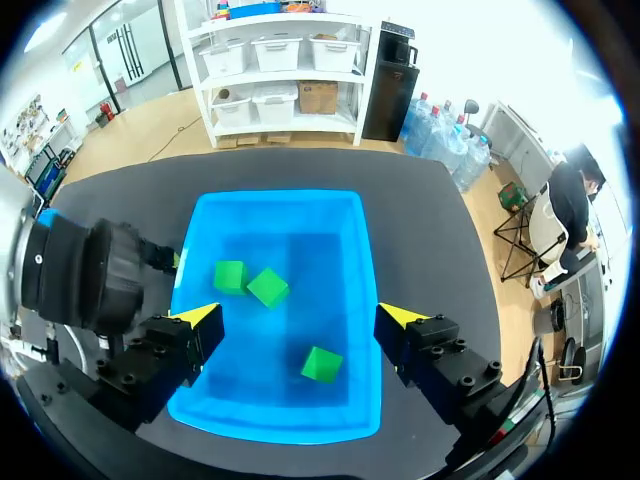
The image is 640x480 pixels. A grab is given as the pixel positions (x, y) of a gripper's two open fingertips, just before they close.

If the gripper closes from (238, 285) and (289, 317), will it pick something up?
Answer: No

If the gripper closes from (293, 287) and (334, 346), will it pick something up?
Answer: No

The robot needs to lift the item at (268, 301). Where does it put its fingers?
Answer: [[258, 309], [284, 276]]

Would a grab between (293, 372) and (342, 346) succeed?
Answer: No

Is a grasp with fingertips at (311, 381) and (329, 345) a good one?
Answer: Yes

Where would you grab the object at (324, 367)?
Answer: [[312, 391], [327, 333]]

